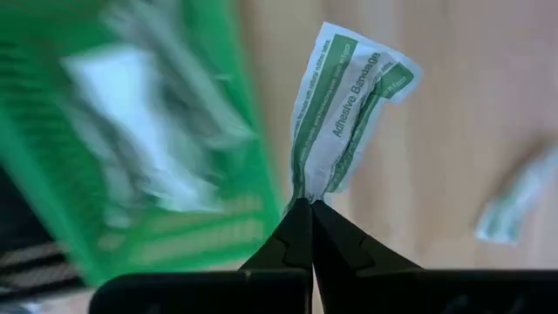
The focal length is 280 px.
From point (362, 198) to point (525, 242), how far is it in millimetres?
143

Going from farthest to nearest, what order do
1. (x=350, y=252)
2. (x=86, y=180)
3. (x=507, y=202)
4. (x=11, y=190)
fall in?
(x=507, y=202)
(x=11, y=190)
(x=86, y=180)
(x=350, y=252)

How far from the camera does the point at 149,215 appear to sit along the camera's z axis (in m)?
0.192

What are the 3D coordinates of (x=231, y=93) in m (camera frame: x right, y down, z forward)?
(-0.030, -0.039, 0.168)

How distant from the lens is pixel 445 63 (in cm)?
17.0

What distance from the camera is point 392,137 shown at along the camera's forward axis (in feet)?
0.611

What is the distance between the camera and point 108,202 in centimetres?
16.9

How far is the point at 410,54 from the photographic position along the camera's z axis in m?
0.167

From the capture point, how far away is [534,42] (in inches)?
6.59

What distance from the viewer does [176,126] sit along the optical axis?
154 millimetres

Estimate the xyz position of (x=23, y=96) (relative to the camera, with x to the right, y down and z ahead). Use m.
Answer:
(-0.120, -0.030, 0.130)

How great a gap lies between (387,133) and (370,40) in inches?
2.34

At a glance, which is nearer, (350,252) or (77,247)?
(350,252)

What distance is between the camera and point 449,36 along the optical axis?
6.47 inches

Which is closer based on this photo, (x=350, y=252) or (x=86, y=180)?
(x=350, y=252)

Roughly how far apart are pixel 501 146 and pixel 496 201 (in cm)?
4.5

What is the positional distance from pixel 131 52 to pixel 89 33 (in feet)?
0.154
